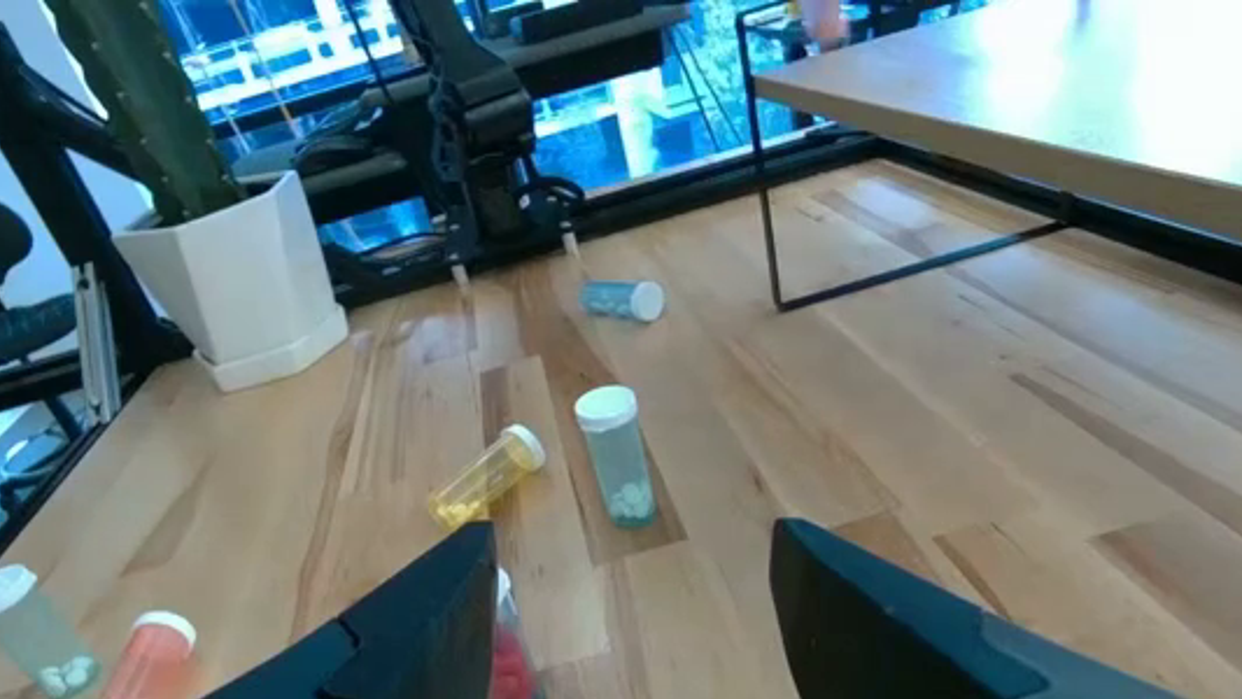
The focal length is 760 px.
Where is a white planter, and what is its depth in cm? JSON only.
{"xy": [229, 269], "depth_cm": 55.5}
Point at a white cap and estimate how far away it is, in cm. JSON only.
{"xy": [8, 583], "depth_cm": 31.9}
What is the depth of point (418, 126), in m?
1.00
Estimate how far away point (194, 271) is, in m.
0.55
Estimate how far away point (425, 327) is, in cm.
62.6
